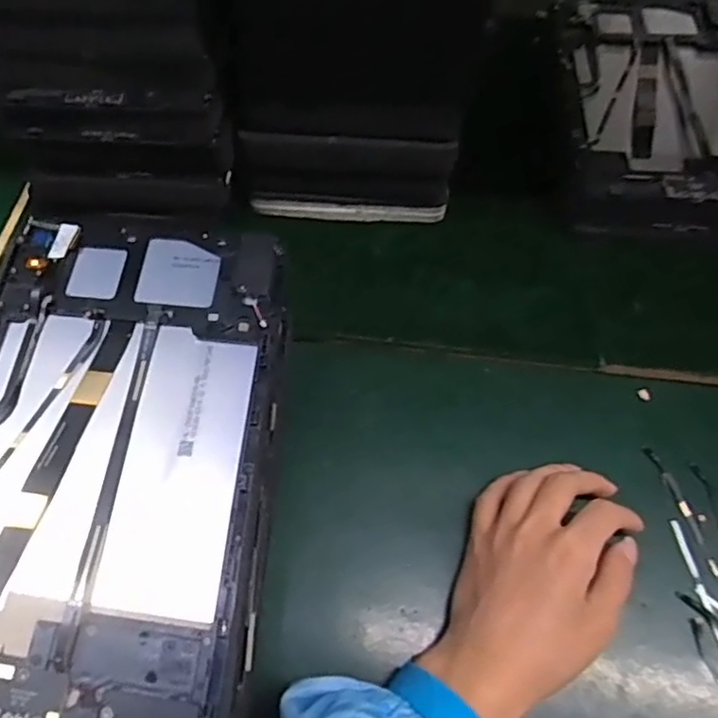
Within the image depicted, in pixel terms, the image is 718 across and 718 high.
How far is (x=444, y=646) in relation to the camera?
331 mm

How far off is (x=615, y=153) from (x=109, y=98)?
0.362m

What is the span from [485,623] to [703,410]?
216mm

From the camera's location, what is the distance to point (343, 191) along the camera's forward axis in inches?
18.71

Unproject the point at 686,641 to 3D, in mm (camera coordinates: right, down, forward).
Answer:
(175, 155, 376)

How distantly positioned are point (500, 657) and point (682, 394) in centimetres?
21.9

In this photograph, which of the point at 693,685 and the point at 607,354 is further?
the point at 607,354

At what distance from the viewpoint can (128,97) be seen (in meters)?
0.379

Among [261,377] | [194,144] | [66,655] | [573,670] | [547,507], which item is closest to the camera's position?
[66,655]

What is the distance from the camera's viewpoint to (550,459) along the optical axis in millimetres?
425

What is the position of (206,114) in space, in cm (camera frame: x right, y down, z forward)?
(-10.1, -16.1, 39.5)

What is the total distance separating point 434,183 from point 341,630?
312 millimetres

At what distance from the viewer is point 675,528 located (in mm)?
406

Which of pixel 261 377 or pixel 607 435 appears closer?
pixel 261 377

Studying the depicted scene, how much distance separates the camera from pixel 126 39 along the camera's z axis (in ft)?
1.147

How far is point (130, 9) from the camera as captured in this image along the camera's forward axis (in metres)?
0.335

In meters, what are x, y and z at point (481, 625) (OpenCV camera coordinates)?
(0.058, 0.133, 0.328)

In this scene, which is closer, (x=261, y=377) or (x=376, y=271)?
(x=261, y=377)

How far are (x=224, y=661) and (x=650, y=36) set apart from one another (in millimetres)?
596

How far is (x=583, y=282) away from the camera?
0.462 metres

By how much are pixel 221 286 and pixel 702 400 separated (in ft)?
1.046

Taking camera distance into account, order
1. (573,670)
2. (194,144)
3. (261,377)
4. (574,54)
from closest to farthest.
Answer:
(261,377), (573,670), (194,144), (574,54)

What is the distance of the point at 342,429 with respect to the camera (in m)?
0.409
